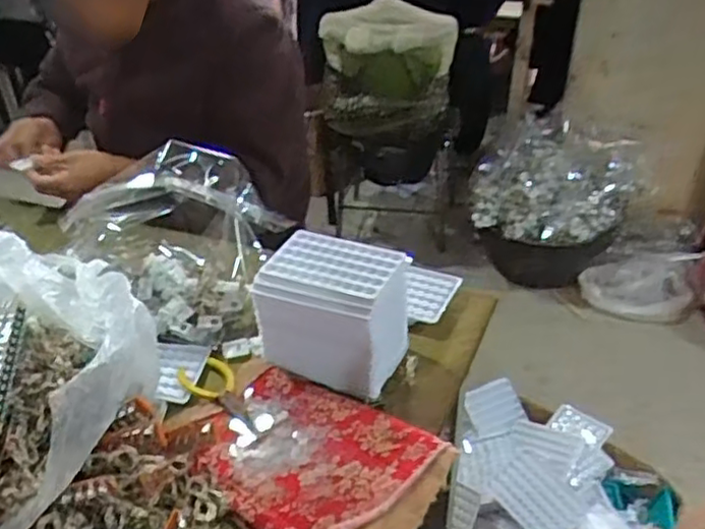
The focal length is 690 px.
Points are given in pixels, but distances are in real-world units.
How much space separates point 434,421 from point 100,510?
30.7 centimetres

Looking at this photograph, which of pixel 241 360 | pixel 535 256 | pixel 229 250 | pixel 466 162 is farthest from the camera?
pixel 466 162

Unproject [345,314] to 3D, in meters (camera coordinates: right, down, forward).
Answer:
(-0.008, 0.046, 0.619)

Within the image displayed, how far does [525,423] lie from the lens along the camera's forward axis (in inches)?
45.16

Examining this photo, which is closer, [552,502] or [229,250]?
[229,250]

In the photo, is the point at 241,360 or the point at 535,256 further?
the point at 535,256

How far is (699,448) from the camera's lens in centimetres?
148.2

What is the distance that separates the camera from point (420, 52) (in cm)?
168.3

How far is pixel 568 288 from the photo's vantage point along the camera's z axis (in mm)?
1898

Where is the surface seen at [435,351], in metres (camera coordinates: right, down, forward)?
(0.084, 0.091, 0.717)

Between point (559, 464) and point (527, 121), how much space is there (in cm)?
97.4

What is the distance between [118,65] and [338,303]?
2.229 feet

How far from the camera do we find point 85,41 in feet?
3.539

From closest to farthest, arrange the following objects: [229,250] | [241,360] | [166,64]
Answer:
[241,360] < [229,250] < [166,64]

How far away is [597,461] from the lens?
1.082m

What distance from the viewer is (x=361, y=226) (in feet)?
7.673

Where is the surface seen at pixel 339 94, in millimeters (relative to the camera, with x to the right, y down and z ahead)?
(-42, -447, 1866)

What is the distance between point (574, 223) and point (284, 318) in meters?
1.275

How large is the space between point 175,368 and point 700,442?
123.3 centimetres

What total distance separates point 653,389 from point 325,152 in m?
1.084

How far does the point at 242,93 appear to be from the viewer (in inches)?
41.20

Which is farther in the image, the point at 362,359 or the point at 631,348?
the point at 631,348

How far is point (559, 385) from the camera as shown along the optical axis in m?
1.645
